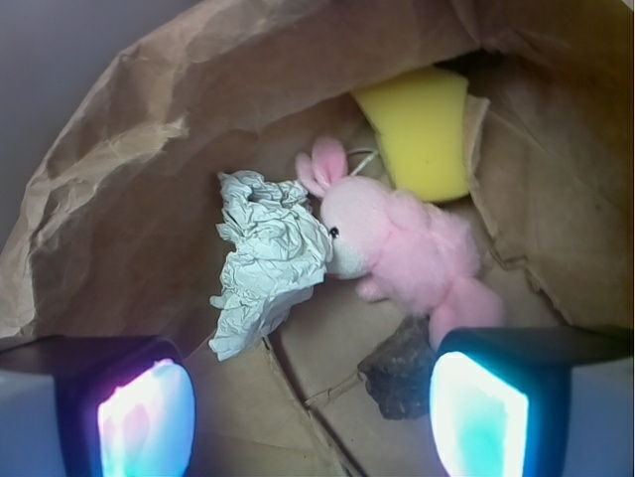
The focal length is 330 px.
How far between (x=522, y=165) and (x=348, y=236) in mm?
88

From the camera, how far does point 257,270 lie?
119 mm

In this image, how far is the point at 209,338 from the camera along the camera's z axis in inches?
6.47

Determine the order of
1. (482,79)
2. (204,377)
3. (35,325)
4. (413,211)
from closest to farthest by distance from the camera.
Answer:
(35,325)
(413,211)
(482,79)
(204,377)

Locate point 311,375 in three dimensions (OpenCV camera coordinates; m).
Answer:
(0.004, 0.061, 0.150)

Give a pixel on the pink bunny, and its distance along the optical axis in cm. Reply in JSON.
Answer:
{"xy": [407, 248], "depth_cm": 11.5}

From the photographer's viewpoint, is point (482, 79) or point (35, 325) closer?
point (35, 325)

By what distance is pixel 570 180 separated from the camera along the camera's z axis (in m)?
0.137

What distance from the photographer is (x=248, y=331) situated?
0.109m

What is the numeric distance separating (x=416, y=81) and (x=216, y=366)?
15.5cm

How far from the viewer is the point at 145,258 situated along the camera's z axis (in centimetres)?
14.0

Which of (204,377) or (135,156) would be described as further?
(204,377)

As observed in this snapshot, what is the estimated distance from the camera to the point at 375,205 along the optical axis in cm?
12.1

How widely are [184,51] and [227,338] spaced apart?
0.291 feet

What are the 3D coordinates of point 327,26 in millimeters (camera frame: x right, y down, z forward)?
(7, -60, 87)

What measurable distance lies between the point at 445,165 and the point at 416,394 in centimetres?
8.5

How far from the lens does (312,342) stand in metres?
0.153

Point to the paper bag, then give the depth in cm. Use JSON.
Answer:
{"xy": [129, 180], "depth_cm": 9.5}

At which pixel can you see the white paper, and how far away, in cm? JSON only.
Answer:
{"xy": [266, 256], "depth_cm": 11.6}

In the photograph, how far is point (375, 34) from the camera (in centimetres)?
9.4
